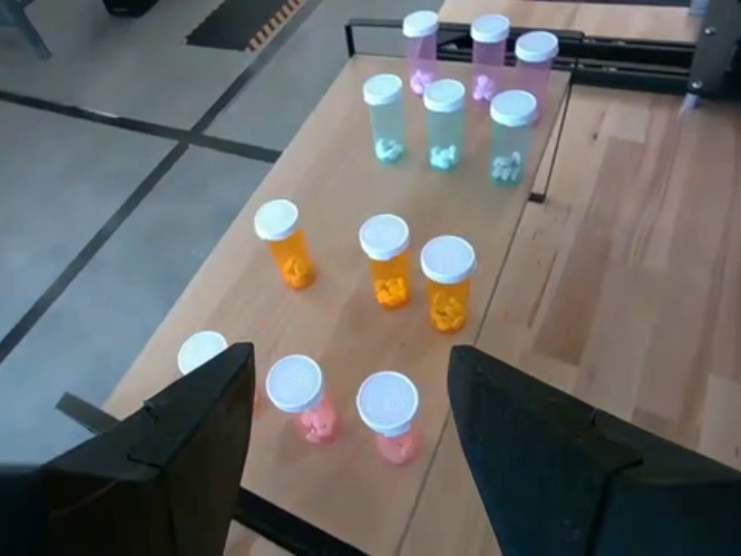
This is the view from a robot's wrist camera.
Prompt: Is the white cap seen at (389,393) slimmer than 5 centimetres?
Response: yep

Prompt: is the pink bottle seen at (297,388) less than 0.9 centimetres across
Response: nope

